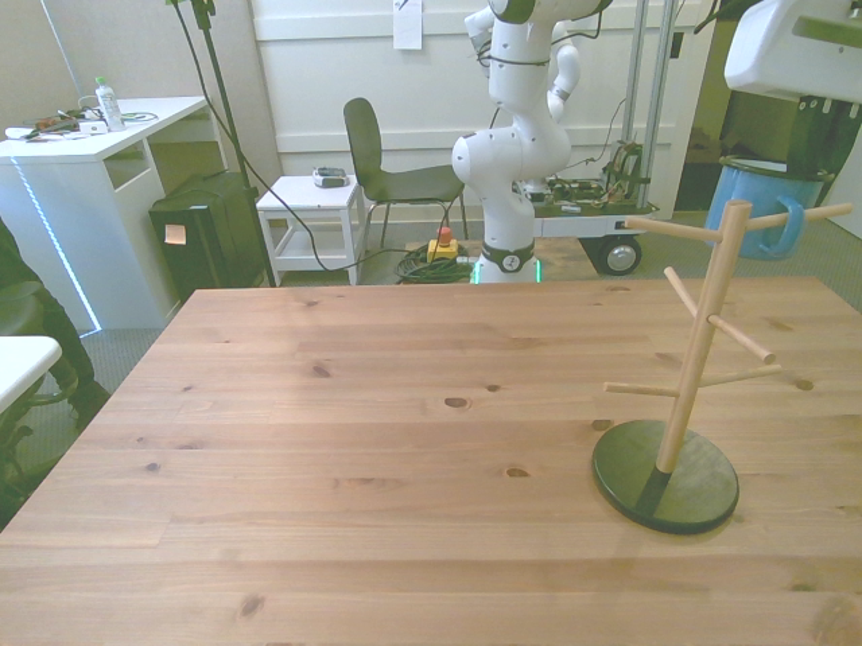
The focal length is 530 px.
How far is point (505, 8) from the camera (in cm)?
80.4
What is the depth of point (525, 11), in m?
0.802
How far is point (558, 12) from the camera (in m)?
0.824
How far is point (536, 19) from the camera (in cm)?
83.0
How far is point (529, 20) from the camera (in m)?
0.831
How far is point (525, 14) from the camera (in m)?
0.807
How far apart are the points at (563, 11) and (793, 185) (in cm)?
50.7
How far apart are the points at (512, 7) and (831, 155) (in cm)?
51.7
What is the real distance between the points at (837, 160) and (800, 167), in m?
0.028
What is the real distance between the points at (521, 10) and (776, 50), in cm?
46.3
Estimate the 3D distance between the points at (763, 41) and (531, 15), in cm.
46.9
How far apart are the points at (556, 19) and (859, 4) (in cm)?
49.0
